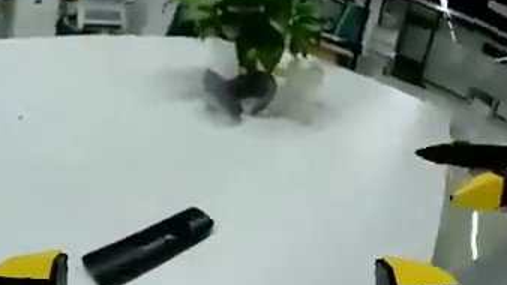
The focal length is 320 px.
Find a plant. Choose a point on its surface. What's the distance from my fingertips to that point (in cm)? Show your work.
Where the fingertips would meet: at (218, 223), depth ~ 12.4 cm
Plant: at (267, 14), depth ~ 66.4 cm
Forward = object depth - fingertip depth = 66.4 - 12.4 = 54.0 cm
Right of the fingertips ~ 9.5 cm
Down from the fingertips ~ -23.9 cm
Total distance = sqrt(forward**2 + right**2 + down**2) = sqrt(54.0**2 + 9.5**2 + (-23.9)**2) = 59.8 cm
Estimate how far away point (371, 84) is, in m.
1.365
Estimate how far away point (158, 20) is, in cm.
260.9
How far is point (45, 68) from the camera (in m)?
0.682
